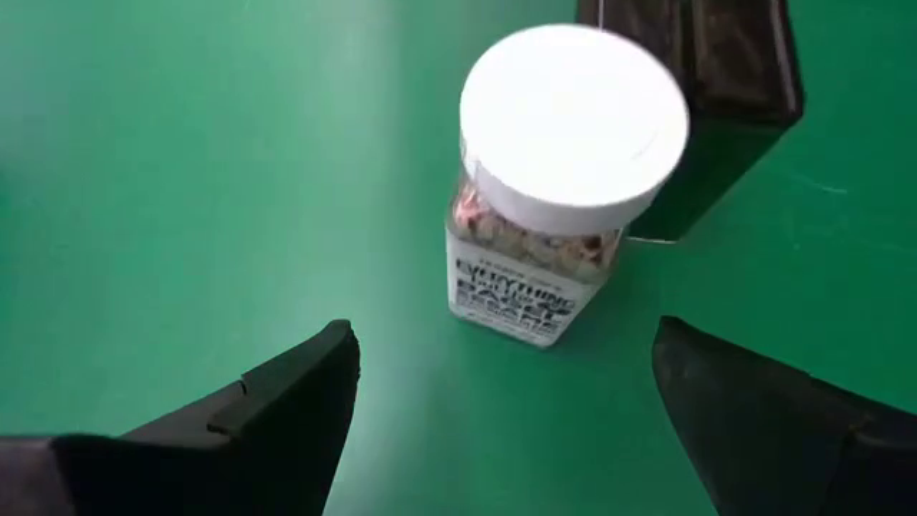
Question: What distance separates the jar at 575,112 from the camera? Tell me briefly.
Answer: About 9.6 cm from the camera.

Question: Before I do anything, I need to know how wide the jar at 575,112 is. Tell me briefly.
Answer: Roughly 3.7 cm.

